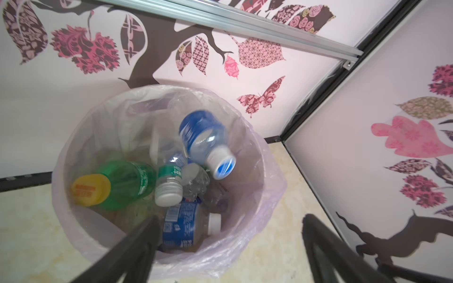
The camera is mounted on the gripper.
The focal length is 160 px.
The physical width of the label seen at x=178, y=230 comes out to 1.7 inches.
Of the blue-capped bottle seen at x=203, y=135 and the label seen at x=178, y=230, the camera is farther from the blue-capped bottle.
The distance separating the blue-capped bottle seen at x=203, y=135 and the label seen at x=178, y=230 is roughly 5.1 inches.
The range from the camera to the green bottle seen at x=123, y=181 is 8.3 inches.
